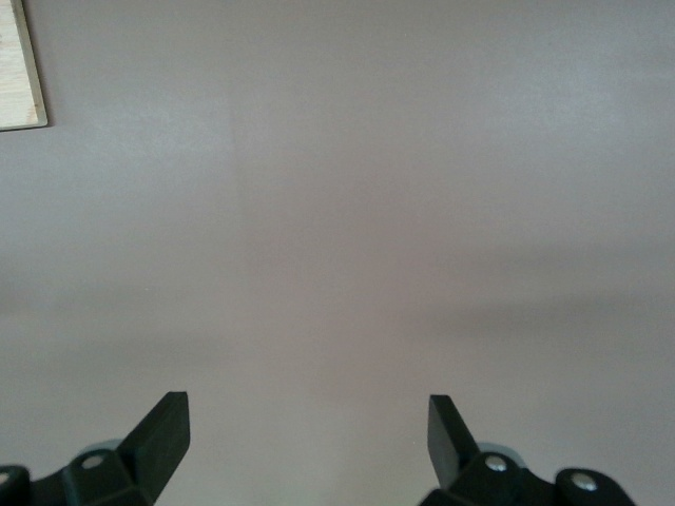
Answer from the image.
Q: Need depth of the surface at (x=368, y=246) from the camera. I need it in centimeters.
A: 52.6 centimeters
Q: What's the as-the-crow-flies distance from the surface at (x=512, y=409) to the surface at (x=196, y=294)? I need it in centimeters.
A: 46.2 centimeters
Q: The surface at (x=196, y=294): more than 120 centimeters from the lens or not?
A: No
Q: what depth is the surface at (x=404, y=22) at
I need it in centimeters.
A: 47.1 centimeters
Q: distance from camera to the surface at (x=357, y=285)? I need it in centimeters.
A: 53.7 centimeters
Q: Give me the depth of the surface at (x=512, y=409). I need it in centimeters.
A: 56.6 centimeters
